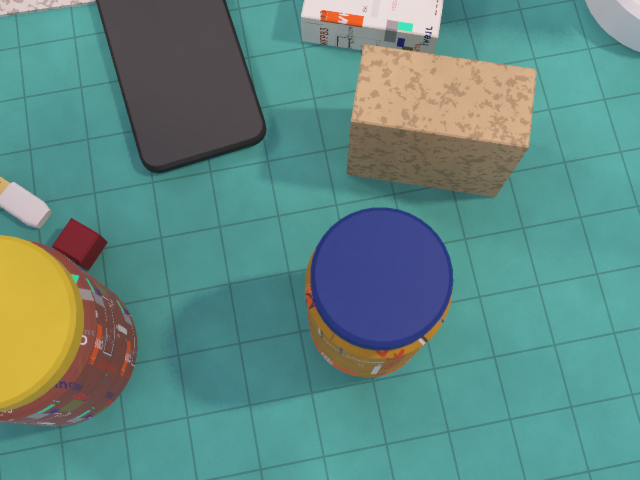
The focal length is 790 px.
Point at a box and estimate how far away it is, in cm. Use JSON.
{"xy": [439, 120], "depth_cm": 37.3}
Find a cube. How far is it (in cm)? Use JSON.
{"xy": [80, 244], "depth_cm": 41.8}
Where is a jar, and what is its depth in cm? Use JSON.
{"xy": [377, 290], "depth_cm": 31.4}
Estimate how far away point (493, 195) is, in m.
0.440
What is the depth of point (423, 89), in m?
0.377
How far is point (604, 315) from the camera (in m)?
0.426
